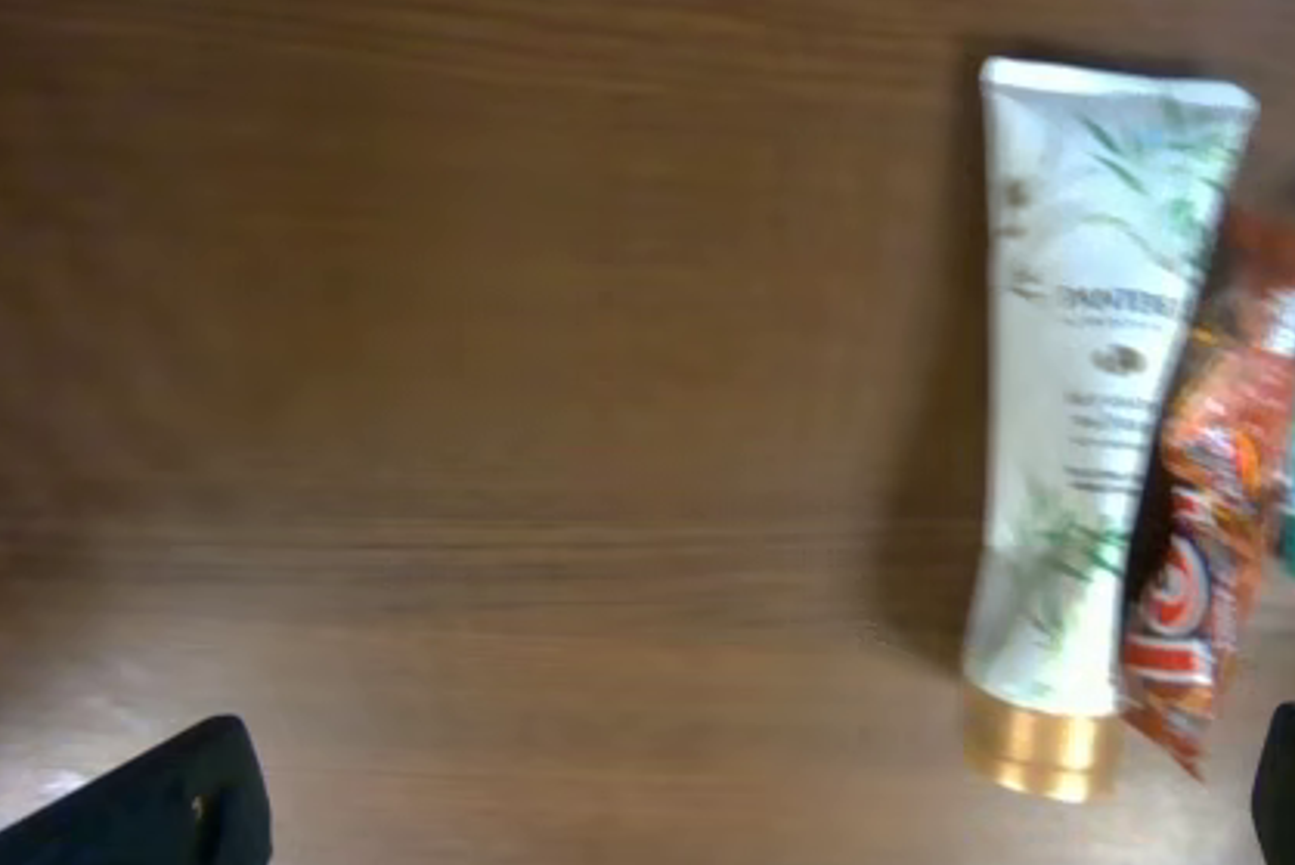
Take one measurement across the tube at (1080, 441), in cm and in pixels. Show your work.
Physical size: about 21.4 cm
Opposite edges: (1042, 793), (1120, 75)
Apparent size = sqrt((1120 - 1042)^2 + (793 - 75)^2) = 722 px
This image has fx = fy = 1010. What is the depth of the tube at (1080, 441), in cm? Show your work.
Distance = focal length * physical size / apparent size = 1010 * 21.4 / 722 = 29.9 cm
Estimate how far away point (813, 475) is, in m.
0.328
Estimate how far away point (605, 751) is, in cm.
34.7
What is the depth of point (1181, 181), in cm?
28.8
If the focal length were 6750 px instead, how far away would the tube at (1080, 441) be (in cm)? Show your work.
Distance = focal length * physical size / apparent size = 6750 * 21.4 / 722 = 200.1 cm
